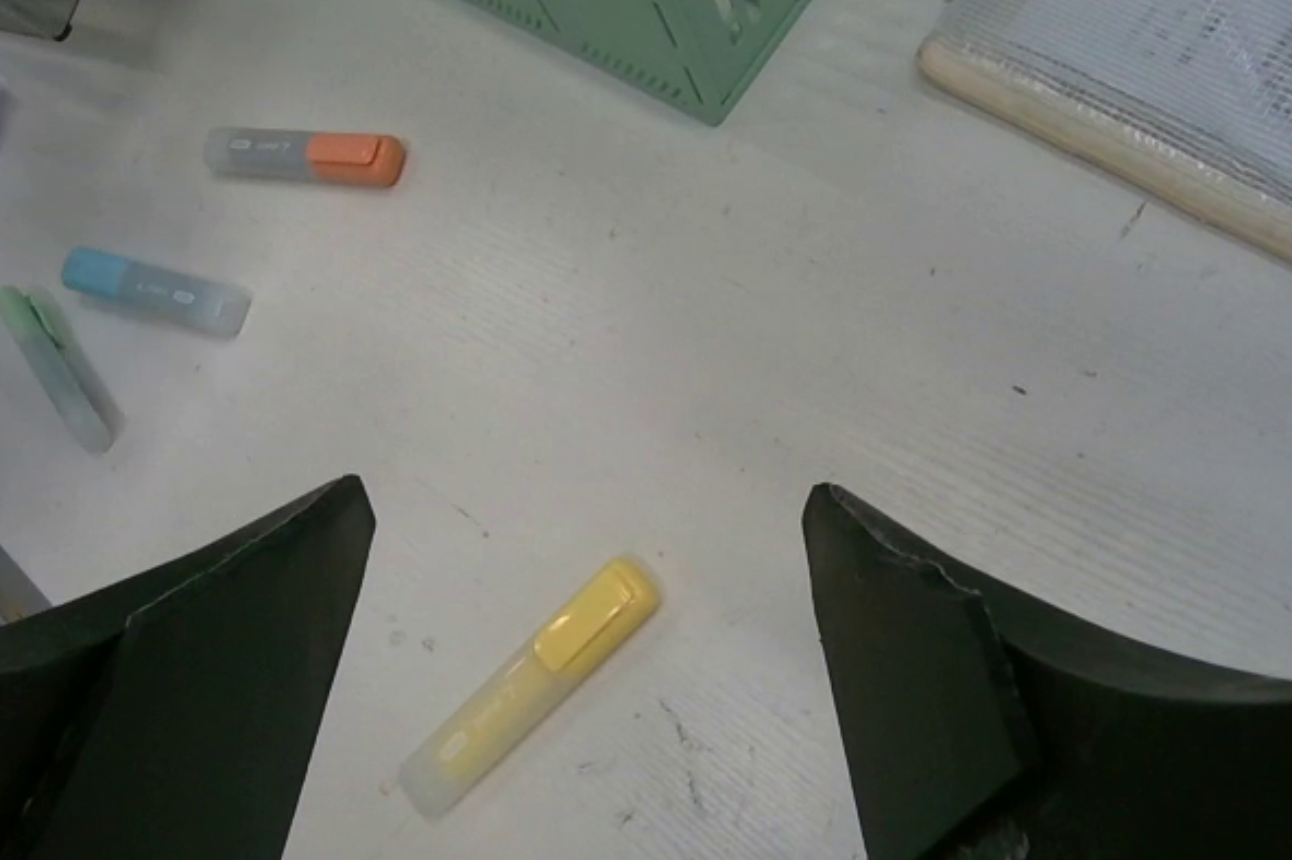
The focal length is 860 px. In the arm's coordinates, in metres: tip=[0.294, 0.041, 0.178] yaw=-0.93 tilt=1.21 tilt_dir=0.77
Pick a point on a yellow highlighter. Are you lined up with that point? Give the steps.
Yellow highlighter: at (609, 607)
Spot straight below the gripper: (758, 589)
Error right in the picture ≈ -0.049 m
Error up in the picture ≈ -0.006 m
Picture right, in the arm's axes = (cos(yaw), sin(yaw)) = (cos(-0.93), sin(-0.93)) = (0.598, -0.802)
Picture up, in the arm's axes = (-sin(yaw), cos(yaw)) = (0.802, 0.598)
Move = error right × picture right + error up × picture up = -0.049 × (0.598, -0.802) + (-0.006) × (0.802, 0.598) = (-0.034, 0.036) m
New position = tip + move = (0.294, 0.041) + (-0.034, 0.036) = (0.260, 0.077) m
Distance to move = √((-0.034)² + 0.036²) = 0.050 m
Lined up (within 0.02 m)? 0.050 ≥ 0.02, so no
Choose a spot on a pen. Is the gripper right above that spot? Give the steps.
Pen: at (33, 319)
Spot straight below the gripper: (758, 589)
Error right in the picture ≈ -0.372 m
Error up in the picture ≈ 0.145 m
Picture right, in the arm's axes = (cos(yaw), sin(yaw)) = (cos(-0.93), sin(-0.93)) = (0.598, -0.802)
Picture up, in the arm's axes = (-sin(yaw), cos(yaw)) = (0.802, 0.598)
Move = error right × picture right + error up × picture up = -0.372 × (0.598, -0.802) + 0.145 × (0.802, 0.598) = (-0.106, 0.385) m
New position = tip + move = (0.294, 0.041) + (-0.106, 0.385) = (0.188, 0.426) m
Distance to move = √((-0.106)² + 0.385²) = 0.399 m
Lined up (within 0.02 m)? 0.399 ≥ 0.02, so no
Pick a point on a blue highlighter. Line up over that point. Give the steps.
Blue highlighter: at (193, 302)
Spot straight below the gripper: (758, 589)
Error right in the picture ≈ -0.264 m
Error up in the picture ≈ 0.141 m
Picture right, in the arm's axes = (cos(yaw), sin(yaw)) = (cos(-0.93), sin(-0.93)) = (0.598, -0.802)
Picture up, in the arm's axes = (-sin(yaw), cos(yaw)) = (0.802, 0.598)
Move = error right × picture right + error up × picture up = -0.264 × (0.598, -0.802) + 0.141 × (0.802, 0.598) = (-0.045, 0.296) m
New position = tip + move = (0.294, 0.041) + (-0.045, 0.296) = (0.249, 0.337) m
Distance to move = √((-0.045)² + 0.296²) = 0.299 m
Lined up already (within 0.02 m)? 0.299 ≥ 0.02, so no
